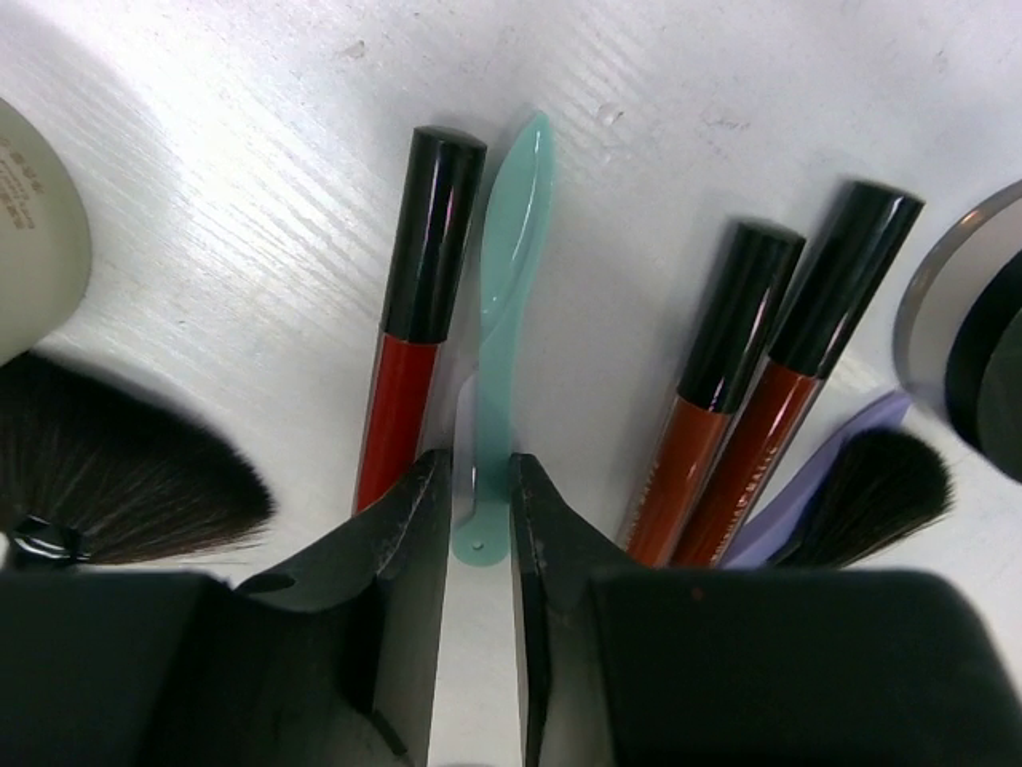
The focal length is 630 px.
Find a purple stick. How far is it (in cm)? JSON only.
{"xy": [786, 508], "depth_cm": 15.6}
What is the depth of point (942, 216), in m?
0.126
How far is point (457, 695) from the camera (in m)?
0.189
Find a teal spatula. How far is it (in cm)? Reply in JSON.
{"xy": [507, 272], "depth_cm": 12.4}
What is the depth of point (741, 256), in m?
0.120
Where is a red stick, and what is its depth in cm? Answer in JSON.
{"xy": [412, 320], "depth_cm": 11.9}
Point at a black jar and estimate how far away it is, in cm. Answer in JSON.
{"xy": [974, 320], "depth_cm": 11.5}
